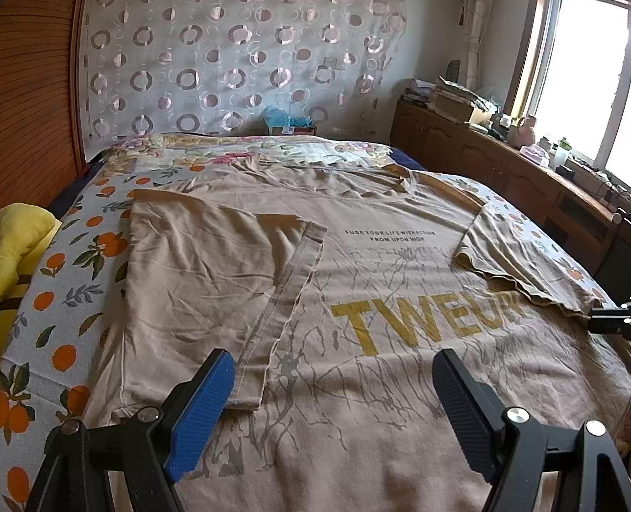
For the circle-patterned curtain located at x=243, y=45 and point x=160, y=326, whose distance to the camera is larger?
the circle-patterned curtain located at x=243, y=45
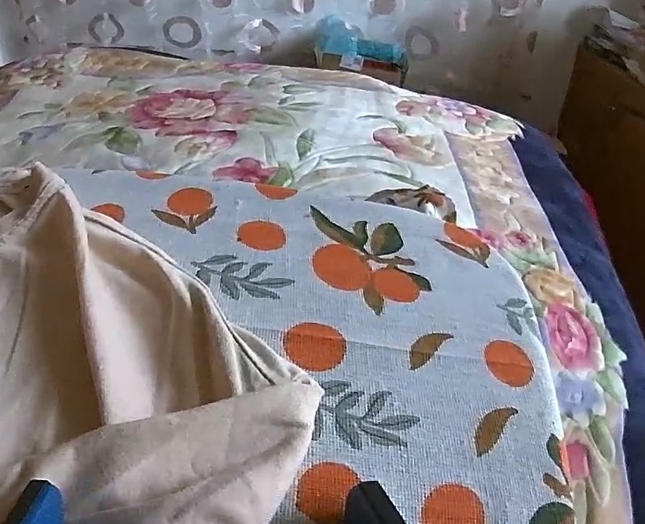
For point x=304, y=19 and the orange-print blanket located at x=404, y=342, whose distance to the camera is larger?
point x=304, y=19
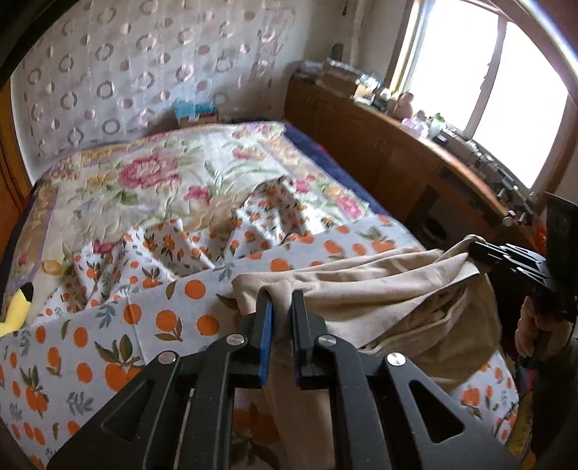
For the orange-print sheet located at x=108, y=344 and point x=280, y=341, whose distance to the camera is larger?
the orange-print sheet located at x=108, y=344
